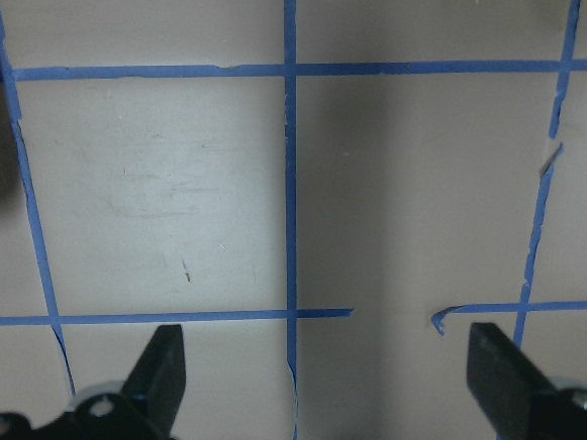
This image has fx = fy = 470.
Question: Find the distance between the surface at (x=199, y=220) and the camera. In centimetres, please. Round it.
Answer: It's about 45 cm away.

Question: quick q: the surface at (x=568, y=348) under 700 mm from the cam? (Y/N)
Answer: Y

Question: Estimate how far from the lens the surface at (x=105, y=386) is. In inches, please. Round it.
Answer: 19 in or so.

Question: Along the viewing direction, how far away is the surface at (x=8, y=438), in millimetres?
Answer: The surface at (x=8, y=438) sits about 89 mm away.

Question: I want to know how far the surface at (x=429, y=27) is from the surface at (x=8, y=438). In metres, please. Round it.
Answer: approx 0.40 m

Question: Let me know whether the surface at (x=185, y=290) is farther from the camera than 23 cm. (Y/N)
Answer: Y

